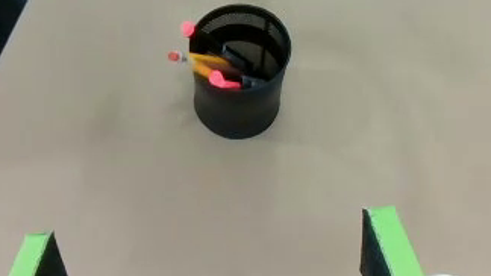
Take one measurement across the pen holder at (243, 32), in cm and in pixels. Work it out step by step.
Actual size ≈ 12.1 cm
Edge pixels: (240, 5), (240, 138)
Size in the image = 138 - 5 = 133 px
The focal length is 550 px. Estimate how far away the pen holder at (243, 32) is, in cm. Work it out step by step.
Depth = focal length * actual size / size in the image = 550 * 12.1 / 133 = 50.0 cm
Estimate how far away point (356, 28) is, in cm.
56.3
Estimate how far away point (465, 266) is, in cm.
44.5
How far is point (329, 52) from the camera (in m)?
0.55
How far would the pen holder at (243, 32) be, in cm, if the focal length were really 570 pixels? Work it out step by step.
Depth = focal length * actual size / size in the image = 570 * 12.1 / 133 = 51.9 cm
